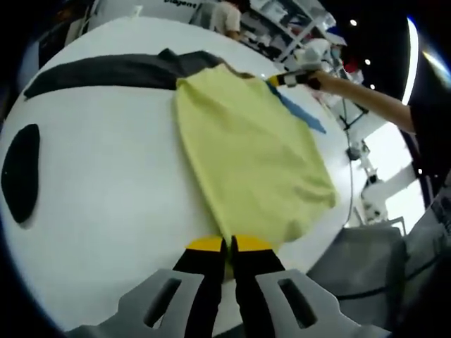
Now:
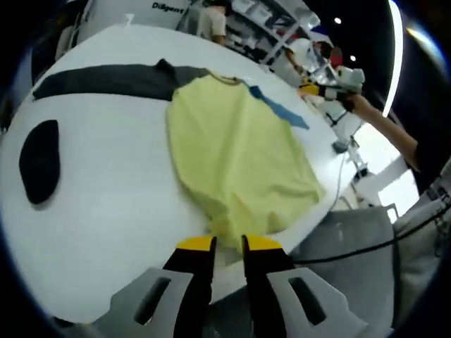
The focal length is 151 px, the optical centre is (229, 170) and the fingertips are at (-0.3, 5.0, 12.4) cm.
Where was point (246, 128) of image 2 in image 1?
[260, 123]
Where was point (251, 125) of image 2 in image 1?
[265, 121]
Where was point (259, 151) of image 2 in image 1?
[274, 148]
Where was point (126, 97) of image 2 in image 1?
[128, 88]
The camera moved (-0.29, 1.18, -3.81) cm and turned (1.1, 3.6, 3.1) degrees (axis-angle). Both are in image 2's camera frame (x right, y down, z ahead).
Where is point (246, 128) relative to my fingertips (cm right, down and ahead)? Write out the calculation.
Match in image 1: (260, 123)
Lens distortion: small
With the camera's turn undone = (260, 123) rotated by (-1.1, -3.6, -3.1) degrees = (248, 125)
Disparity in y = 125 - 128 = -3 px, too small to triangulate
Depth: about 29.4 cm
Right of the camera: about 3.4 cm
Down from the camera: about -8.5 cm
From the fingertips = (right, down, depth) - fingertips = (3.4, -8.5, 29.4) - (-0.3, 5.0, 12.4) = (3.7, -13.5, 17.0) cm
Would closing now pinch that exact spot? no
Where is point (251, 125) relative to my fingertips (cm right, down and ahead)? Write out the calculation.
Match in image 1: (265, 121)
Lens distortion: small
With the camera's turn undone = (265, 121) rotated by (-1.1, -3.6, -3.1) degrees = (252, 123)
Disparity in y = 123 - 125 = -2 px, too small to triangulate
Depth: about 31.1 cm
Right of the camera: about 4.7 cm
Down from the camera: about -9.7 cm
From the fingertips = (right, down, depth) - fingertips = (4.7, -9.7, 31.1) - (-0.3, 5.0, 12.4) = (5.0, -14.7, 18.7) cm
Would closing now pinch that exact spot? no
